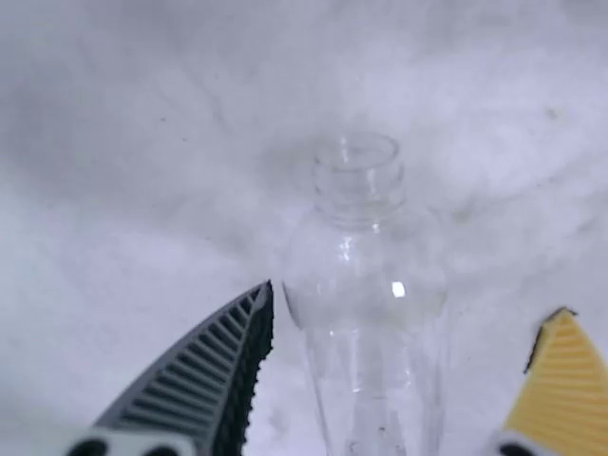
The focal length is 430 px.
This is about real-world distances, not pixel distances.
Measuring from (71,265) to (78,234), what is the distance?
1.5 cm

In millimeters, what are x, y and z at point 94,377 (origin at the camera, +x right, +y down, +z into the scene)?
(-88, 62, 180)

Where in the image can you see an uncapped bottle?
(366, 314)

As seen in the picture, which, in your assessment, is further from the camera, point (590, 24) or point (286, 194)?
point (286, 194)

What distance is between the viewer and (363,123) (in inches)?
4.48

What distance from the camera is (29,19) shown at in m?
0.103

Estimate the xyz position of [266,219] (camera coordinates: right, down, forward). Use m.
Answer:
(-0.012, -0.003, 0.133)

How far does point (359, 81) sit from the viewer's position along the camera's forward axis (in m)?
0.108

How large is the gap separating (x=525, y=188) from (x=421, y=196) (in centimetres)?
2.9

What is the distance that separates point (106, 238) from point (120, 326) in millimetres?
41

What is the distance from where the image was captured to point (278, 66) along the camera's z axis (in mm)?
107

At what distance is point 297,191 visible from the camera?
126 mm

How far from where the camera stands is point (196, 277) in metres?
0.147

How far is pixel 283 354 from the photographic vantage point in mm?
161

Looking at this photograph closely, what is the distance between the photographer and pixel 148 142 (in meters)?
0.120

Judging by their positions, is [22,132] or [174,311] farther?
[174,311]

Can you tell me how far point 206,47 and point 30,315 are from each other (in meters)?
0.124

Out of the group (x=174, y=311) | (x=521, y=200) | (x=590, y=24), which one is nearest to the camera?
(x=590, y=24)
